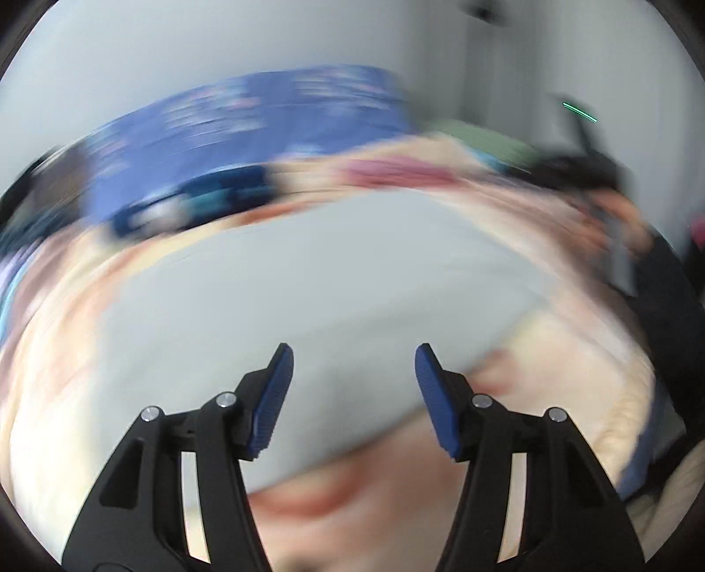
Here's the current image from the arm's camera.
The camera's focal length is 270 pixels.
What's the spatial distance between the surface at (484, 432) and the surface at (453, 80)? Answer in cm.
approximately 165.1cm
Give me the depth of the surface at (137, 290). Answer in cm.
approximately 25.5cm
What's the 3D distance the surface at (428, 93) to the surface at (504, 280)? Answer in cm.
approximately 157.9cm
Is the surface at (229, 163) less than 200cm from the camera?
yes
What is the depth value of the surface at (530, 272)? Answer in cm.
approximately 27.7cm
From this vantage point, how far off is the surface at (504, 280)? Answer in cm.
approximately 26.7cm
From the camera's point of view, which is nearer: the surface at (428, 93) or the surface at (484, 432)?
the surface at (484, 432)
